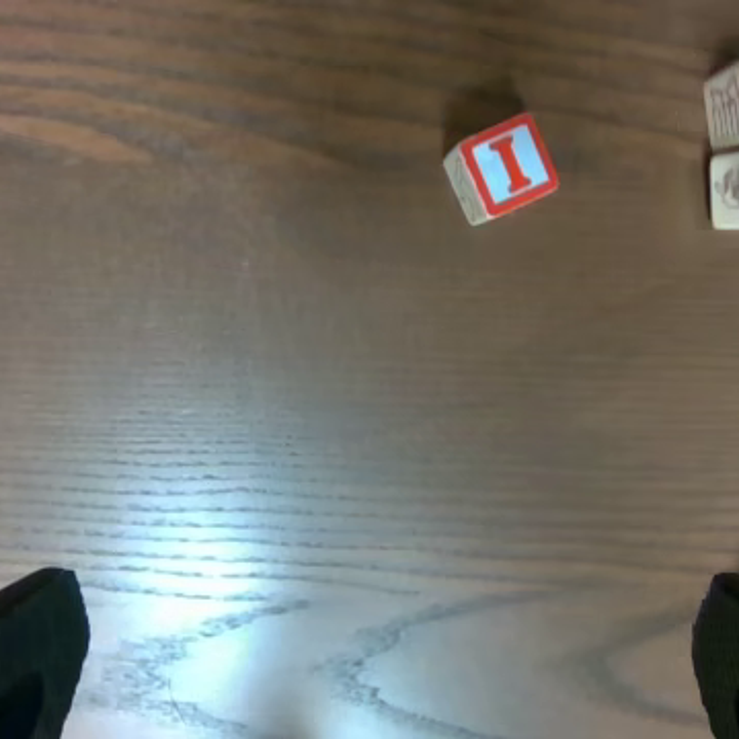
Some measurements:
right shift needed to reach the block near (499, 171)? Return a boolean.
True
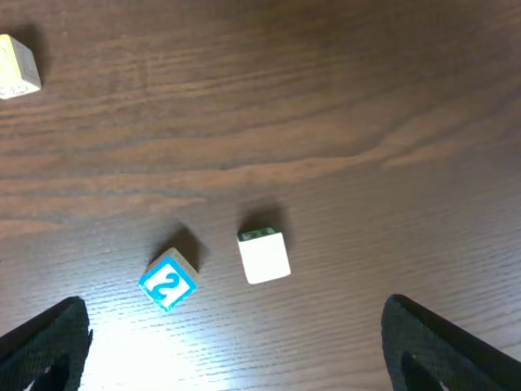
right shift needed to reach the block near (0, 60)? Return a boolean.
False
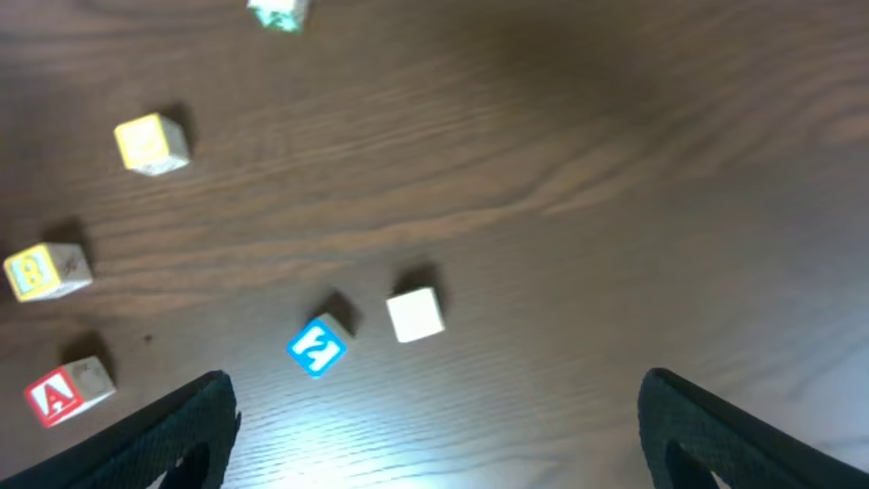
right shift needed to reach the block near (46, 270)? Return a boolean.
False
